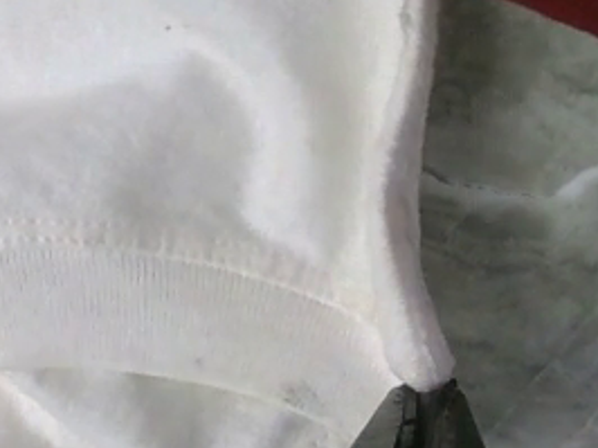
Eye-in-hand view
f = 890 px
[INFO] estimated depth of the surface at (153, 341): 18 cm
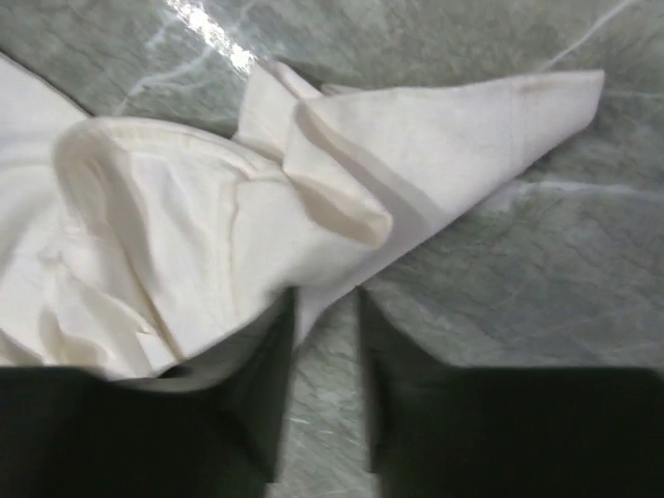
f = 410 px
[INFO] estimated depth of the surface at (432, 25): 13 cm
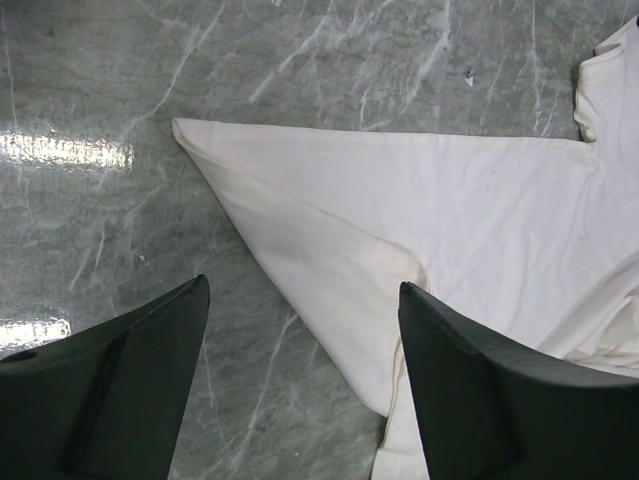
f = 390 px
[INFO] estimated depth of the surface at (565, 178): 40 cm
